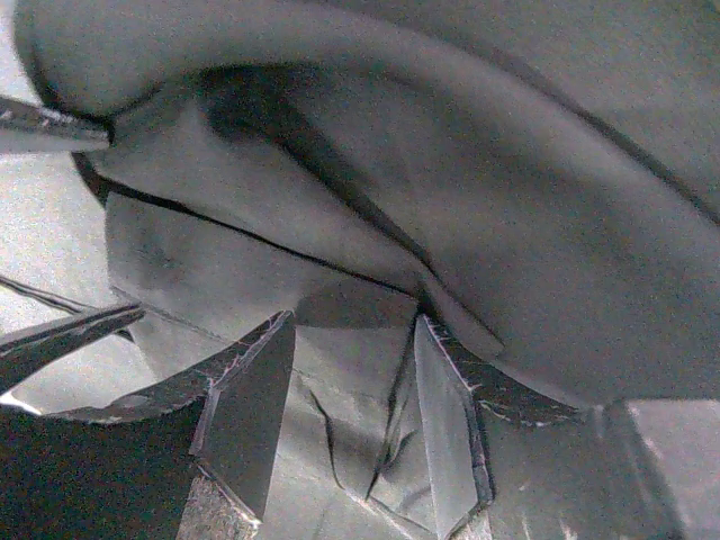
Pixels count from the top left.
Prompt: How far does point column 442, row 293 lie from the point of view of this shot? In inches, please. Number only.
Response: 5.4

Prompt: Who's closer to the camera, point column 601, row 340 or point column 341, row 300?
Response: point column 601, row 340

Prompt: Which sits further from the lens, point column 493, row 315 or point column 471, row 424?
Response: point column 493, row 315

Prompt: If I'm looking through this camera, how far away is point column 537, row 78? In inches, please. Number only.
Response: 4.0

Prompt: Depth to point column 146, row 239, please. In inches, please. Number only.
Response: 6.7

